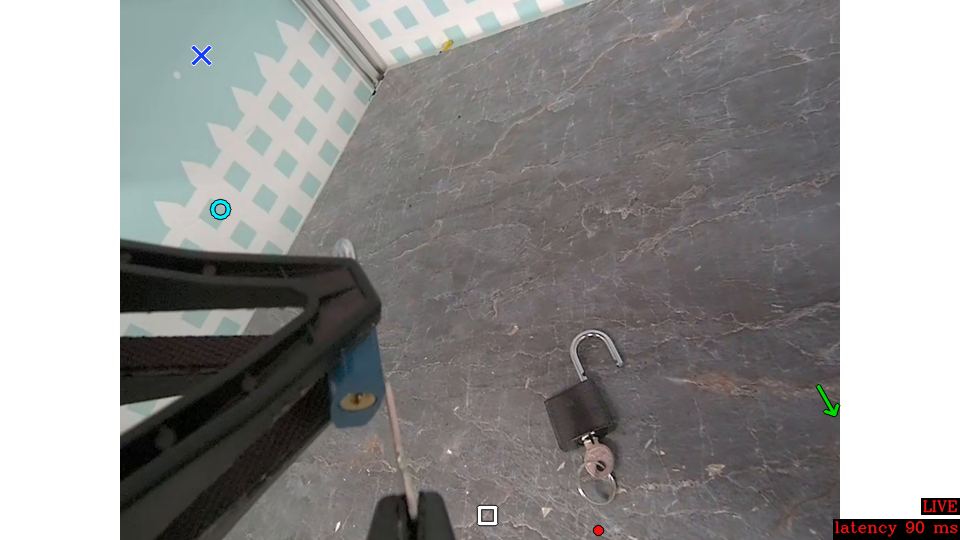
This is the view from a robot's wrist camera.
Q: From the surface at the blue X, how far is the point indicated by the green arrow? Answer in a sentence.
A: The actual distance between the surface at the blue X and the point indicated by the green arrow is close to 70.1 cm.
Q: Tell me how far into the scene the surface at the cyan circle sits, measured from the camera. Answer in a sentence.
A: The distance between the lens and the surface at the cyan circle is 60.8 cm.
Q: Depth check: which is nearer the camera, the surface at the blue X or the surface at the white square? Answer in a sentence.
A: Comparing the surface at the blue X and the surface at the white square, the smaller distance from the camera belongs to the surface at the white square.
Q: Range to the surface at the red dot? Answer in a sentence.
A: From the viewpoint of this photo, the surface at the red dot is 25.8 cm away.
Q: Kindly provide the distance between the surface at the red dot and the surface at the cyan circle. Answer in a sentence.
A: distance from the surface at the red dot to the surface at the cyan circle is roughly 58.5 cm
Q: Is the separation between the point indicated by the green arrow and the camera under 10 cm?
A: no
